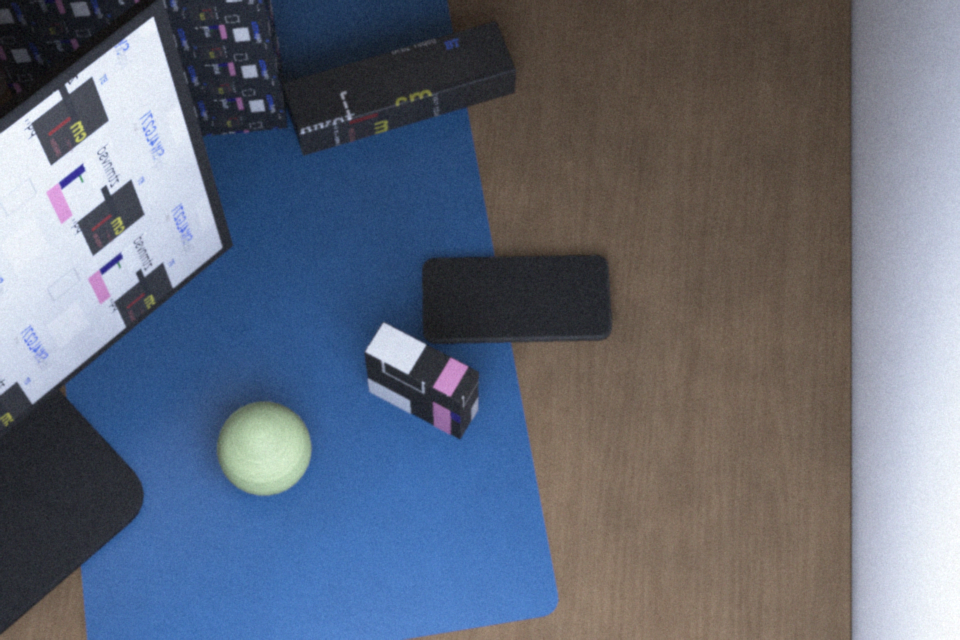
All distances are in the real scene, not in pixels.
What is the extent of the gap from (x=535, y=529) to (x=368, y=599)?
12.9cm

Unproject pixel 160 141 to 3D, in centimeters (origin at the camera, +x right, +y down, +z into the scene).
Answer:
(-19.4, -10.9, 108.5)

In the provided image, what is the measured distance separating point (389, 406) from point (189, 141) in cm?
29.1

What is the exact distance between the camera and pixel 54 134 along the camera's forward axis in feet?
3.249

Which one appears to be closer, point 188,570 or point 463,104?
point 188,570

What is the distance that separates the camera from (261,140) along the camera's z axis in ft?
4.585

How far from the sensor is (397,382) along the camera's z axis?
49.75 inches

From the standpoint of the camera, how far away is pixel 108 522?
1270 mm

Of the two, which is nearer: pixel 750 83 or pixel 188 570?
pixel 188 570

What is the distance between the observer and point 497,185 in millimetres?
1386

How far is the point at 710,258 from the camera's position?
1.364 metres

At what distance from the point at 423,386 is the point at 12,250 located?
317 mm

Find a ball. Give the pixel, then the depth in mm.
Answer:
[264, 448], 1234 mm

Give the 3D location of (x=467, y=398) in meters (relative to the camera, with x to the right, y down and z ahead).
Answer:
(-0.009, 0.055, 1.248)

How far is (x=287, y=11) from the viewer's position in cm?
144.2

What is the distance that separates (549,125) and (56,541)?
1.617ft

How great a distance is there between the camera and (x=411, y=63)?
54.42 inches
